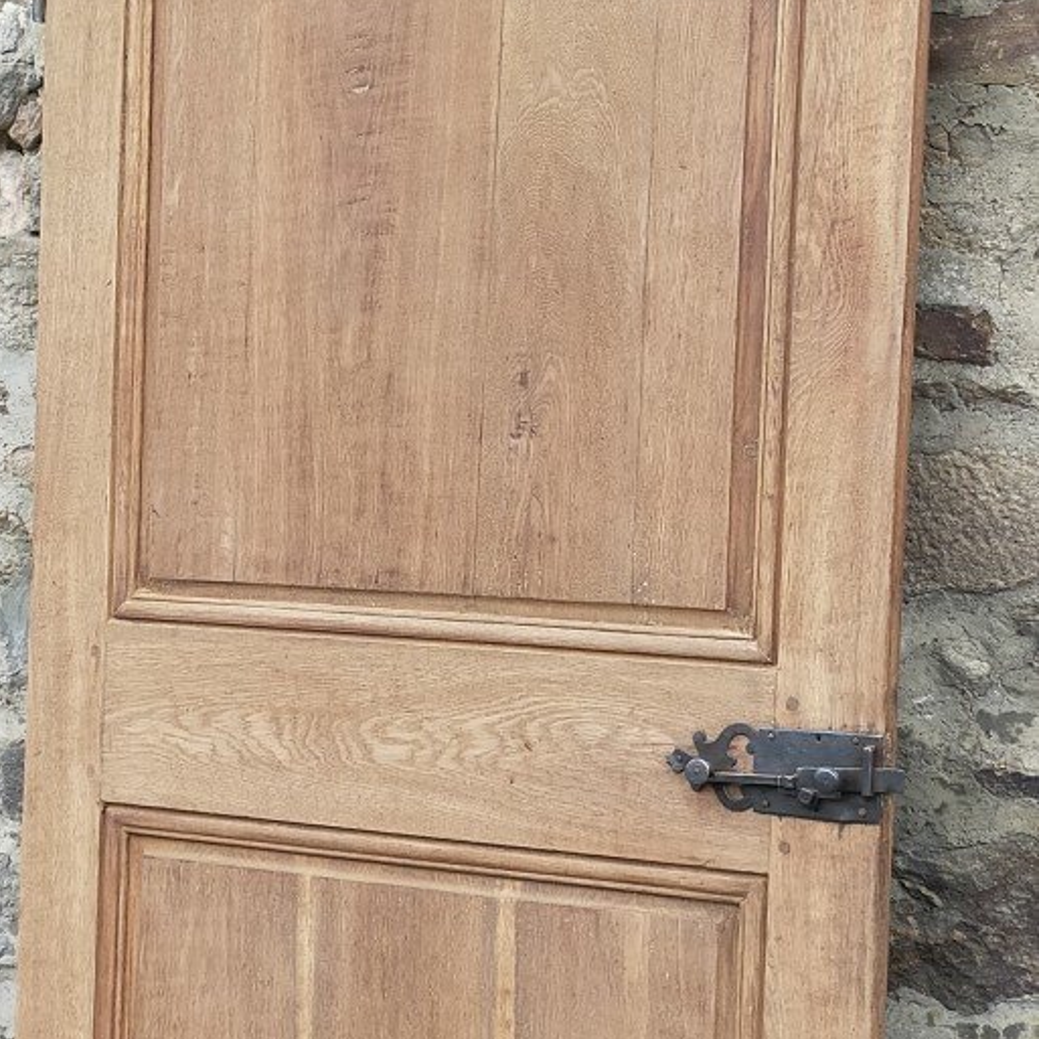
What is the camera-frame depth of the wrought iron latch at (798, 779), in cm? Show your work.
Opposite edges: (666, 763), (903, 782)
Real span across the view ≈ 24.3 cm
Span in pixels = √((903 − 666)² + (782 − 763)²) = 238 px
Focal length ≈ 2010 px
Distance from the camera = focal length × real span / span in pixels = 2010 × 24.3 / 238 = 205.2 cm
